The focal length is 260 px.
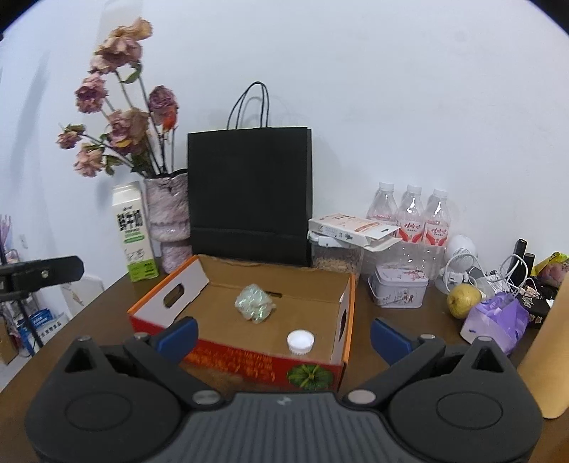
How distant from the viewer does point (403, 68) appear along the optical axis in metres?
0.41

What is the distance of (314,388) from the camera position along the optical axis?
31.0 cm

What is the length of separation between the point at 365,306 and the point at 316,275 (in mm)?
117

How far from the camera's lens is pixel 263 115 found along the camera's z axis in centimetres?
52.6

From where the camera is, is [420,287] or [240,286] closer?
[420,287]

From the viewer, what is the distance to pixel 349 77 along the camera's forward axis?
450mm

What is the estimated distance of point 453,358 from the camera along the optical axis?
0.241ft

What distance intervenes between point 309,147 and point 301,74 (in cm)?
19.4

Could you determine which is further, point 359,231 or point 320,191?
point 320,191

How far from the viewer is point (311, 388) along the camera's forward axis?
0.31 metres

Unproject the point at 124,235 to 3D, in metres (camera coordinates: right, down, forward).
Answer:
(-0.372, -0.050, 0.530)

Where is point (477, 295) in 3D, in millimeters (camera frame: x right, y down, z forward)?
(368, 74, 404)

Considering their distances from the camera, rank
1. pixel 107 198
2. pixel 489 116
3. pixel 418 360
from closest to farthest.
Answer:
1. pixel 418 360
2. pixel 489 116
3. pixel 107 198

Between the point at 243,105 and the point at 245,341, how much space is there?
492 millimetres

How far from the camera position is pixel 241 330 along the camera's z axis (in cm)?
44.3

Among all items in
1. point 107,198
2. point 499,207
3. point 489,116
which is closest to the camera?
point 489,116

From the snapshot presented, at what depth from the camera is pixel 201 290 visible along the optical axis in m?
0.55

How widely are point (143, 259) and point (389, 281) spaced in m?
0.55

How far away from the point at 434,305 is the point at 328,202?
0.33 meters

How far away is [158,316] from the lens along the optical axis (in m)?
0.42

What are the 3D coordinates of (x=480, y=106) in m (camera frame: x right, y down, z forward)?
(0.435, -0.335, 0.394)

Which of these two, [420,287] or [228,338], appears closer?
[228,338]

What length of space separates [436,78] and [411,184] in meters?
0.26
